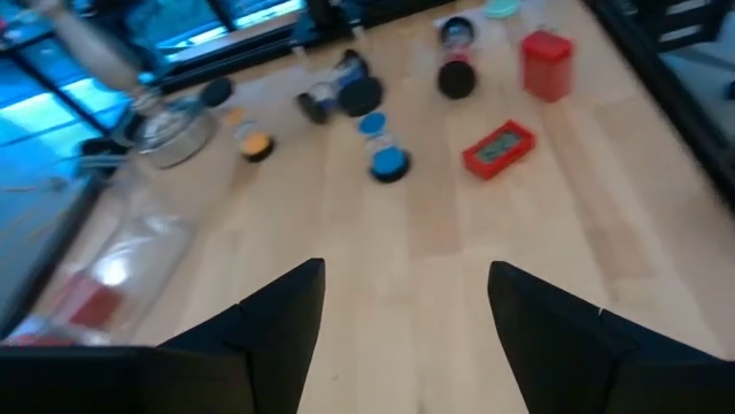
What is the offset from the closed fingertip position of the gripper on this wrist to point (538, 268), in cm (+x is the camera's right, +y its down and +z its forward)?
(11.9, 2.5, 17.6)

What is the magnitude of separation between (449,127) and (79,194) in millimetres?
550

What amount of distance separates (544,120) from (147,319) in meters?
0.458

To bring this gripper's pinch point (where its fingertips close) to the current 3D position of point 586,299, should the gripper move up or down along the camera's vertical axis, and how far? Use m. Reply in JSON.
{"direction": "down", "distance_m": 0.044}

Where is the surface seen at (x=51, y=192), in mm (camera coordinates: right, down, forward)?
(-524, -30, 602)

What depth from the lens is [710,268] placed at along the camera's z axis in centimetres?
24.8

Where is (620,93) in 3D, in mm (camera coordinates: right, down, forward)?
(245, -115, 361)

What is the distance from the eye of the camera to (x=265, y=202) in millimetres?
434

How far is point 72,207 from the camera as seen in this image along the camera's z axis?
539mm

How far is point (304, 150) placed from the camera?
47.1cm

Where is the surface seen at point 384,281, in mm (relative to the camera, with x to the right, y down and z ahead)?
(11, 61, 323)

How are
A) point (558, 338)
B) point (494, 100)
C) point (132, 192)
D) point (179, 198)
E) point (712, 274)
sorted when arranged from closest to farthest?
point (558, 338)
point (712, 274)
point (494, 100)
point (179, 198)
point (132, 192)

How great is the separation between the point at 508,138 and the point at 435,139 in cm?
7.9

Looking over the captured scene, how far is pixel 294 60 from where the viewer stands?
63.0 cm

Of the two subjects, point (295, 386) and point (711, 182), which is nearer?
point (295, 386)

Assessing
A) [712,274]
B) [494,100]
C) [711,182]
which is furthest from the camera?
[494,100]

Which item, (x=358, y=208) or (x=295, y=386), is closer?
(x=295, y=386)

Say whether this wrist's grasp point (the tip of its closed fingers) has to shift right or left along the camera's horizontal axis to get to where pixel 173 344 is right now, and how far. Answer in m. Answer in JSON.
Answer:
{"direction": "left", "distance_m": 0.041}

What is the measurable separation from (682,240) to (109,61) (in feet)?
2.071

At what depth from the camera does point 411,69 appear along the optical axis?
50.1 cm

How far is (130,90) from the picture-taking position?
19.84 inches

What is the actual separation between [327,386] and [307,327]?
0.224m

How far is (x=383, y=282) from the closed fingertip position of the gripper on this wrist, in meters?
0.217

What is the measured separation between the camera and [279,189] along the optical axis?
442 mm

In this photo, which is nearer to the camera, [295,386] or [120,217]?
[295,386]

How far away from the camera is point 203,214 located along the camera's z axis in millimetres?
460

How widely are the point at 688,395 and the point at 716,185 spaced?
1.066ft
